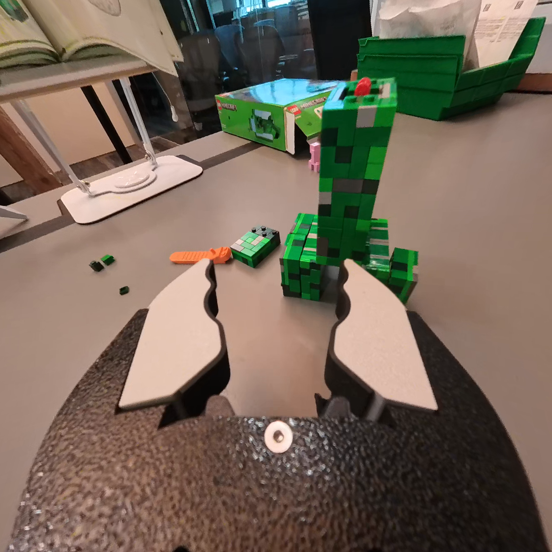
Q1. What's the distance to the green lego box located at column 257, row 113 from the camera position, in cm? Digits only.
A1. 45.6

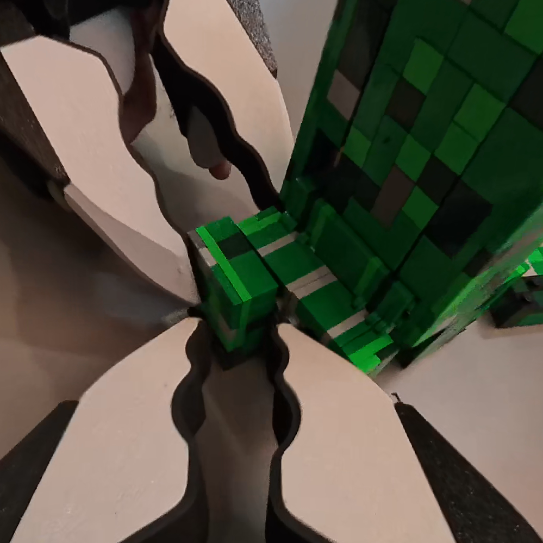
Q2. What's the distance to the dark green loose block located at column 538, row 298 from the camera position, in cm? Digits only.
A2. 19.7

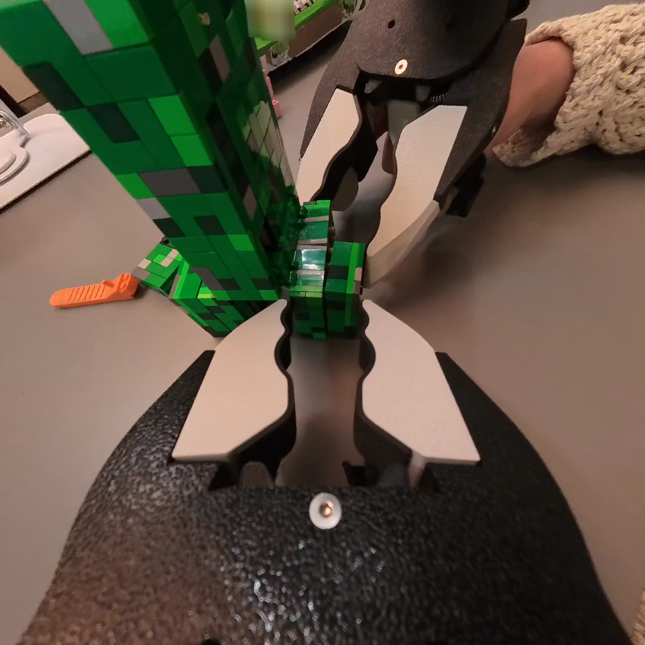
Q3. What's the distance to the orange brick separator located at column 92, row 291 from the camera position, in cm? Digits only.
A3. 20.8

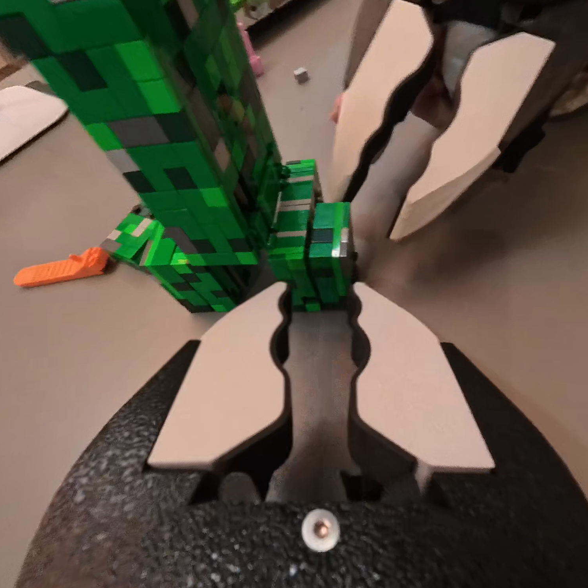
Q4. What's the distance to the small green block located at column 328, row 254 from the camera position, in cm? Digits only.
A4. 13.6

